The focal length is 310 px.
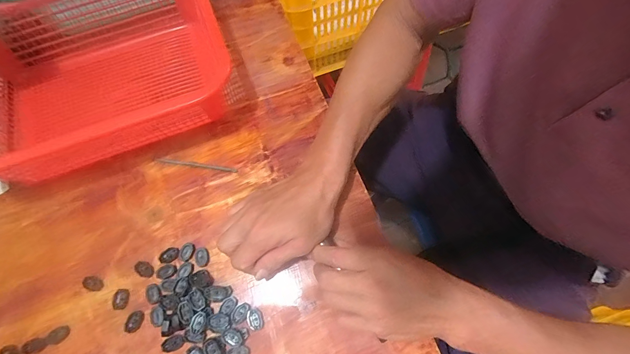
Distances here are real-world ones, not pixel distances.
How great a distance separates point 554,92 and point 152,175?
0.444 metres

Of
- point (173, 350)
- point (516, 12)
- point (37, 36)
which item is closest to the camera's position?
point (516, 12)

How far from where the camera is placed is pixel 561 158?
0.281 m

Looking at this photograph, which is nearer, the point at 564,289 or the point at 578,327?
the point at 578,327

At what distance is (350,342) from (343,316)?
0.056 meters

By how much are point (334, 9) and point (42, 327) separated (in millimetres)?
629

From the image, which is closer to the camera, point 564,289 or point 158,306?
point 158,306

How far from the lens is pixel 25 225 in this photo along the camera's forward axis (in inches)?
15.20

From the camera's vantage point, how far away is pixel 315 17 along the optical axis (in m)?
0.572

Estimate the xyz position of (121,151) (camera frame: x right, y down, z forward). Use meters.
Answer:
(-0.254, -0.033, 0.404)

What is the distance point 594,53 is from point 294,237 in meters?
0.275

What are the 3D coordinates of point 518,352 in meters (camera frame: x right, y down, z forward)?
(0.180, 0.155, 0.272)

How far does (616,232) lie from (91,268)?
0.544 metres

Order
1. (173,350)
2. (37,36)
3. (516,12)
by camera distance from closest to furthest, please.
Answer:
(516,12)
(173,350)
(37,36)

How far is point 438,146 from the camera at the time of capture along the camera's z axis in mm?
519

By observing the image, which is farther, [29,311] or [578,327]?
[29,311]

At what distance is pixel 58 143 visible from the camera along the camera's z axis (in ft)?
1.052

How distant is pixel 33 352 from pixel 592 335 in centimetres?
54.9

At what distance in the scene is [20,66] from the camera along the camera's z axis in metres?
0.452

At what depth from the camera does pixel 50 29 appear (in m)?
0.435

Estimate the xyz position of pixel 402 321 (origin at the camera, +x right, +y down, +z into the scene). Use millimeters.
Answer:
(80, 132, 280)

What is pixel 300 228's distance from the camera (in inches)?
12.11

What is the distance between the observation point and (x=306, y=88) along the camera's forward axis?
444 mm
